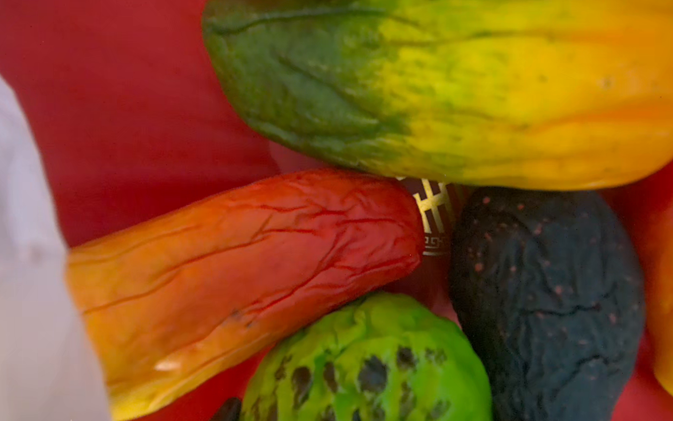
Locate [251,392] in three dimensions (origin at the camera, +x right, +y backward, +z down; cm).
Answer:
(-2.0, -8.4, 4.2)

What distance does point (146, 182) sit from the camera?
4.46 inches

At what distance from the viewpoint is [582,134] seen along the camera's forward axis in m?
0.062

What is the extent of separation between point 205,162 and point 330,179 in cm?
5.3

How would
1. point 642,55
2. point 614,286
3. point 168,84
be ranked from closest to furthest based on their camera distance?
point 642,55
point 614,286
point 168,84

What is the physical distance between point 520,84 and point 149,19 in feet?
0.333

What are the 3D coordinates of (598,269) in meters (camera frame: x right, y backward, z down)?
(0.070, -0.080, 0.015)

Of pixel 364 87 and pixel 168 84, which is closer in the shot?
pixel 364 87

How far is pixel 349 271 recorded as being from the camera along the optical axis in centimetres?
9.1

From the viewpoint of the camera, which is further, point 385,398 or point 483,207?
point 483,207

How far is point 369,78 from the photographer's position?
0.232 feet

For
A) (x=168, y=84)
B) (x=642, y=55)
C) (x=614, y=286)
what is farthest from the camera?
(x=168, y=84)

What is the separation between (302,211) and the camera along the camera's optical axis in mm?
89

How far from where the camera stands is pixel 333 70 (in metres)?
0.074

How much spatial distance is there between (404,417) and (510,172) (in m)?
0.054

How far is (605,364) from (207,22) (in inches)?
5.37

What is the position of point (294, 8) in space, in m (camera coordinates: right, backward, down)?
(-0.009, -0.078, -0.042)

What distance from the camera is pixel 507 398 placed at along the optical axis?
0.088 meters

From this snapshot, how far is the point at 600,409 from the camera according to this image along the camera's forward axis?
85 millimetres

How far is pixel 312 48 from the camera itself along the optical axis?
0.249 feet

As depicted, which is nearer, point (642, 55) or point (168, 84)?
point (642, 55)

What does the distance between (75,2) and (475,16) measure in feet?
0.326

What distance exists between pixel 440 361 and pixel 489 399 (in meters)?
0.020
